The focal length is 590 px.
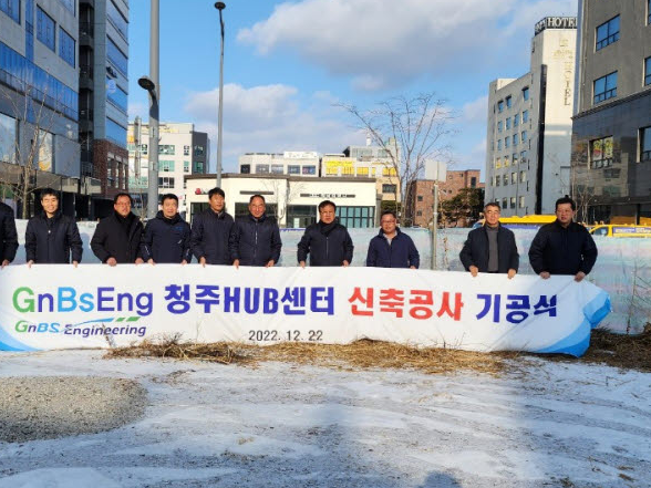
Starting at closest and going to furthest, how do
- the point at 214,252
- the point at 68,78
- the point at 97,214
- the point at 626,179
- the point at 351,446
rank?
1. the point at 351,446
2. the point at 214,252
3. the point at 626,179
4. the point at 68,78
5. the point at 97,214

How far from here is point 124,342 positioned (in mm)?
7222

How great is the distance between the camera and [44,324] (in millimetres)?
7006

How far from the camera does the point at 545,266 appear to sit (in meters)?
7.89

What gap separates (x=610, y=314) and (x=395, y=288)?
11.6 ft

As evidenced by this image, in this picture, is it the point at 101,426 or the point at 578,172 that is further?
the point at 578,172

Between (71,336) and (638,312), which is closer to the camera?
(71,336)

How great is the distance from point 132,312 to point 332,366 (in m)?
2.65

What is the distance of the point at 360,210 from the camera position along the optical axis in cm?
7170

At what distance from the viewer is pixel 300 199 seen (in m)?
71.3

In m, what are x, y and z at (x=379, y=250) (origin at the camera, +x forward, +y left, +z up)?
(8.15, -0.70, -0.09)

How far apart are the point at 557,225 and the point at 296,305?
11.4ft

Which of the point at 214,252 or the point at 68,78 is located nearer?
the point at 214,252

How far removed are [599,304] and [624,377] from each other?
1212 mm

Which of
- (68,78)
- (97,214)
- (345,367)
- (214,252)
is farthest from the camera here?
(97,214)

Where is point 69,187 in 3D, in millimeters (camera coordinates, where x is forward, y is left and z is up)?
(48010, 21928, 4819)

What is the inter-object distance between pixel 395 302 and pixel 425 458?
12.0 ft

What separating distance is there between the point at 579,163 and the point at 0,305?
40.1 meters

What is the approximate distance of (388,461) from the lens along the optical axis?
410cm

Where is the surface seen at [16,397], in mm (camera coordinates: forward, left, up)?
(4937, 2755, -1370)

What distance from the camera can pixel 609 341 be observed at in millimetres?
8479

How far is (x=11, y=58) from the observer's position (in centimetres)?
3629

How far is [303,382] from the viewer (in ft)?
19.8
